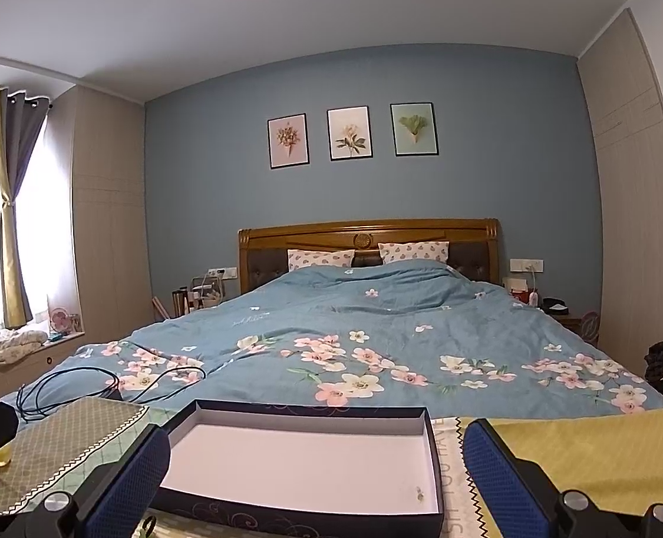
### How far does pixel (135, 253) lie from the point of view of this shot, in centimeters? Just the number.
272.8

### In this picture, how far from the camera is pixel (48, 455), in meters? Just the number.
0.301

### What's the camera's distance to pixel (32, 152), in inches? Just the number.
74.9

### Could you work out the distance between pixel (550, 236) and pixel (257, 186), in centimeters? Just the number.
213.5

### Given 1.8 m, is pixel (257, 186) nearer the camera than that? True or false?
false

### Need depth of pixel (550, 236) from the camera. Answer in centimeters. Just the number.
219.6

